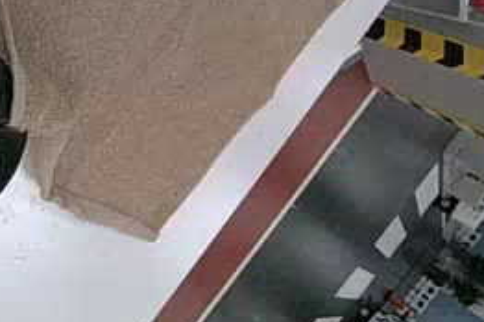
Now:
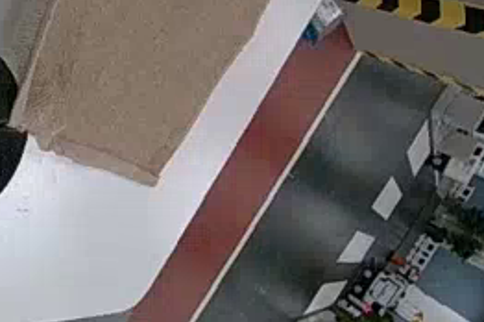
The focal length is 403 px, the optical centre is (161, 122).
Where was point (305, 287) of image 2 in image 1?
[299, 320]
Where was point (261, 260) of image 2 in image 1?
[257, 289]
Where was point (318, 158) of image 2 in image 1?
[323, 191]
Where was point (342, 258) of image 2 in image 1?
[340, 293]
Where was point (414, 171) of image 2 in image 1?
[421, 211]
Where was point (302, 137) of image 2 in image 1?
[309, 170]
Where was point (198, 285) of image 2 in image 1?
[190, 310]
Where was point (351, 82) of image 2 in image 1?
[365, 118]
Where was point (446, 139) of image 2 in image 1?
[455, 182]
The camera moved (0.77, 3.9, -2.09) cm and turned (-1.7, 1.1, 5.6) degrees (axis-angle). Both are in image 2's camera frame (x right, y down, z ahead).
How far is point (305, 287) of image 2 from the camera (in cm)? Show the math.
In image 1: (299, 320)
Lens distortion: small
With the camera's turn undone = (299, 320) rotated by (1.7, -1.1, -5.6) degrees = (306, 290)
Disparity in y = 290 − 287 = 3 px, too small to triangulate
Depth ≈ 506.4 cm
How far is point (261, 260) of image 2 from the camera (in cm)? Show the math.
In image 1: (257, 289)
Lens distortion: small
With the camera's turn undone = (257, 289) rotated by (1.7, -1.1, -5.6) degrees = (263, 265)
Disparity in y = 265 − 260 = 5 px, too small to triangulate
Depth ≈ 344.8 cm
